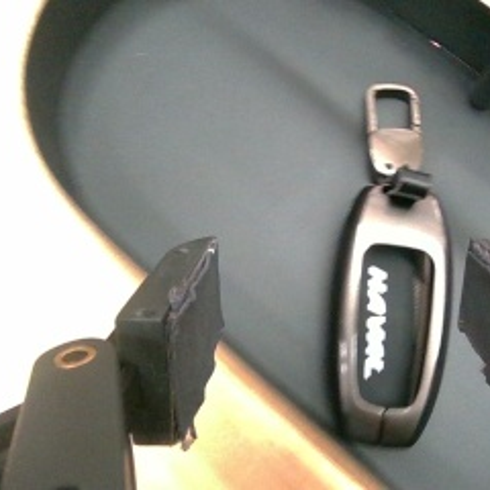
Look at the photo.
[request] Ignoring the half of the frame that the key fob is missing from, which half remains to look at, right or left?
[reply] right
[request] If the photo is revealed on screen with an upward wipe, which of the key fob or the metal clip shows up first?
[reply] the key fob
